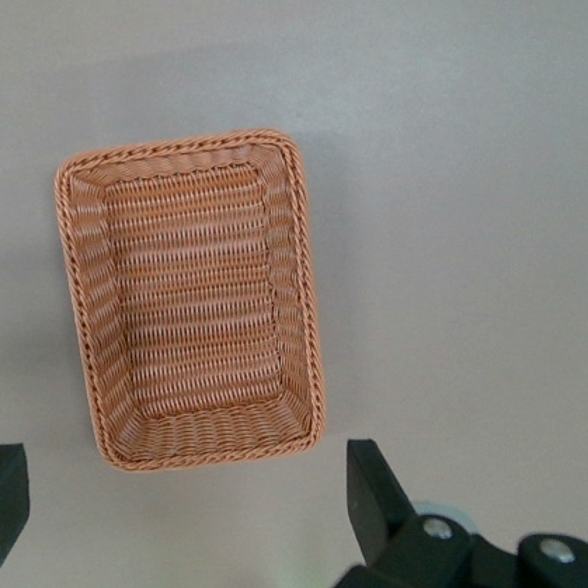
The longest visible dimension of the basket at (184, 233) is 34cm.
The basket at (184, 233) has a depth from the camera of 59cm.
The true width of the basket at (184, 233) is 24cm.
